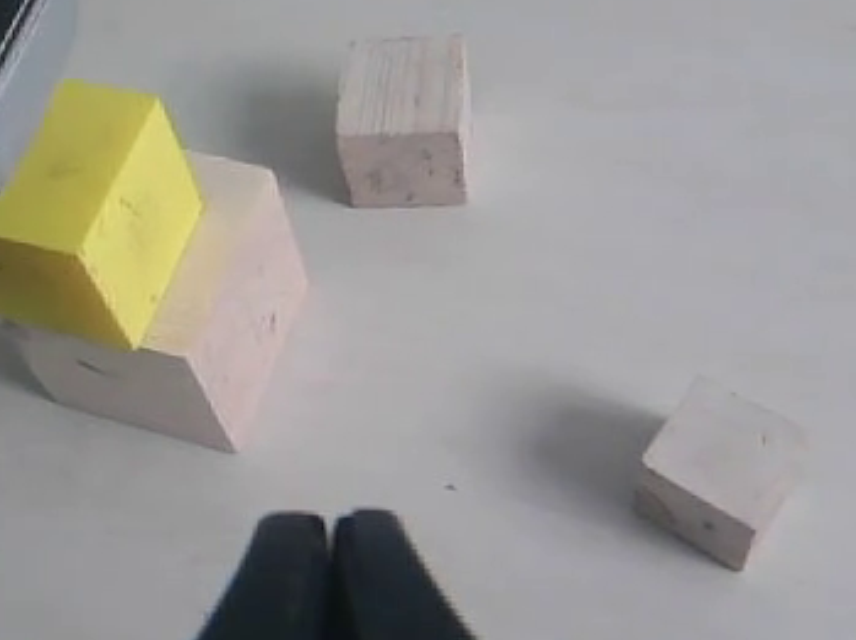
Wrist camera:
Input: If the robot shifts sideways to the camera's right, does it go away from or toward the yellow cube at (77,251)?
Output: Away from
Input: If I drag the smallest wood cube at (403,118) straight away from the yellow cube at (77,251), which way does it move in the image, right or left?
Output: Right
